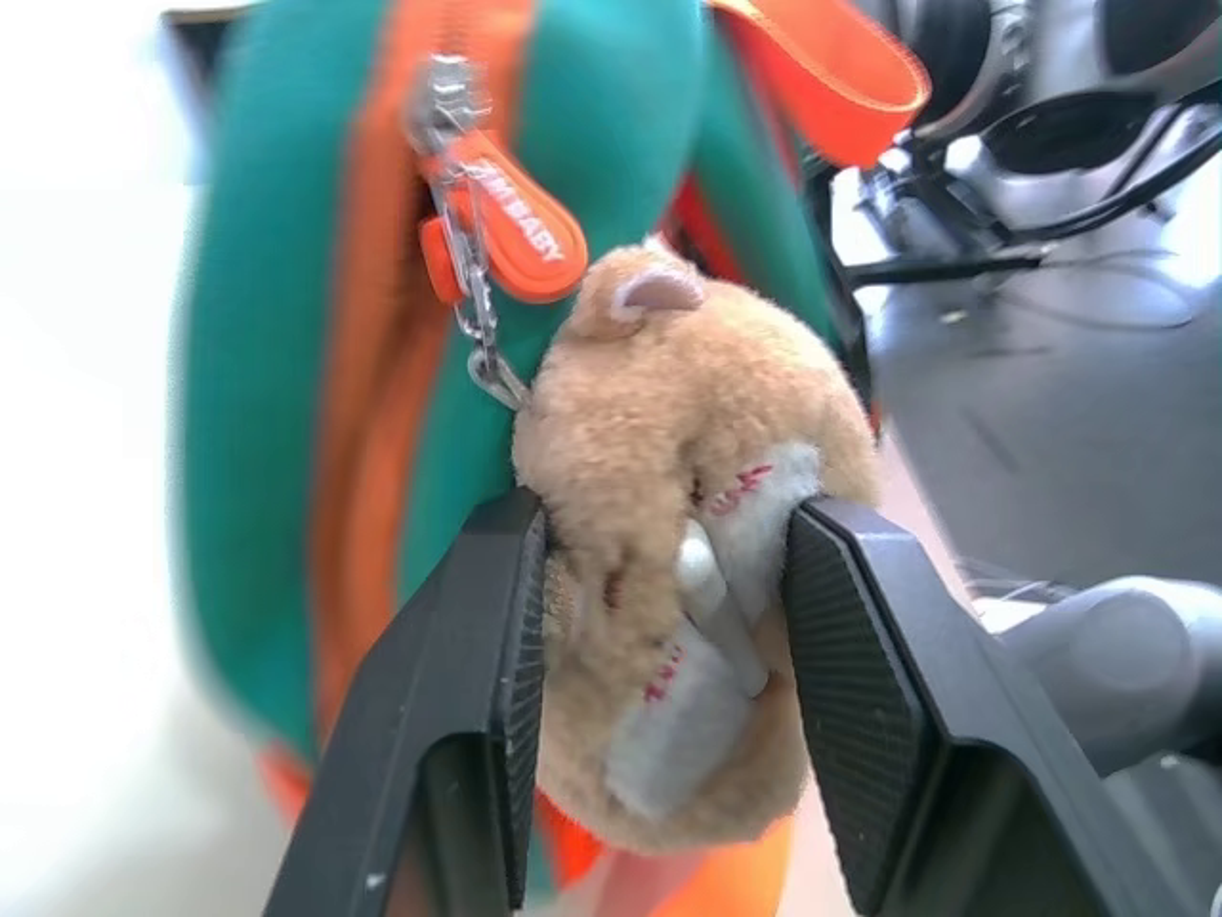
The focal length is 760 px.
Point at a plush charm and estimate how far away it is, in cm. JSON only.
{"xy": [690, 411], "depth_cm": 9.2}
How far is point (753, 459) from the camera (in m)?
0.092
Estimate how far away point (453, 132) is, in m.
0.093
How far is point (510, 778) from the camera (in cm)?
6.1
